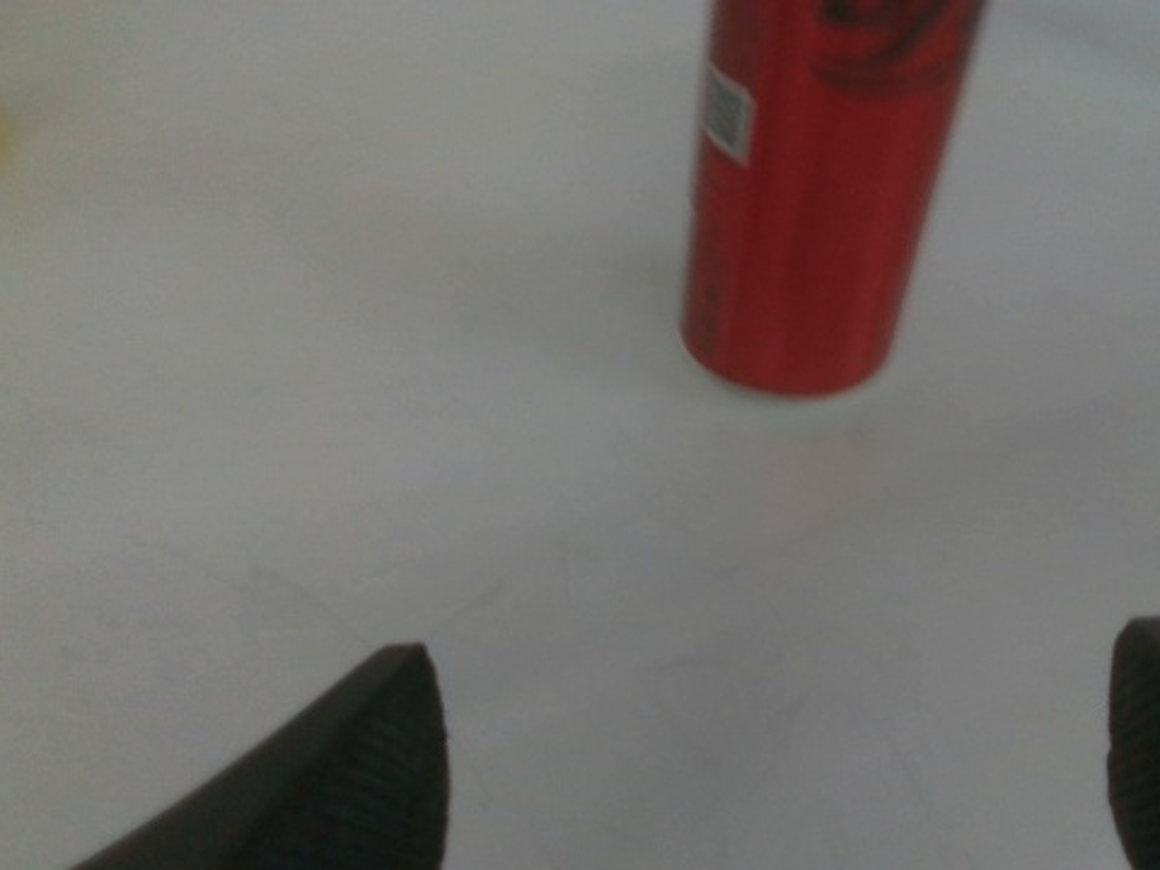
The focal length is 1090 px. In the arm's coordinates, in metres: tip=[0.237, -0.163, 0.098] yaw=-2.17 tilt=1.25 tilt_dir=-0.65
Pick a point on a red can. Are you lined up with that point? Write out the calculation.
Red can: at (815, 196)
Going straight down, the gripper lands: below the image
Offset right in the image ≈ 0.014 m
Offset up in the image ≈ 0.139 m
Image right, in the arm's axes = (cos(yaw), sin(yaw)) = (cos(-2.17), sin(-2.17)) = (-0.564, -0.826)
Image up, in the arm's axes = (-sin(yaw), cos(yaw)) = (0.826, -0.564)
Move = offset right · image right + offset up · image up = 0.014 · (-0.564, -0.826) + 0.139 · (0.826, -0.564) = (0.107, -0.090) m
Target = tip + move = (0.237, -0.163) + (0.107, -0.090) = (0.344, -0.253) m
Distance to move = √(0.107² + (-0.090)²) = 0.140 m
Lined up (within 0.02 m)? 0.140 ≥ 0.02, so no
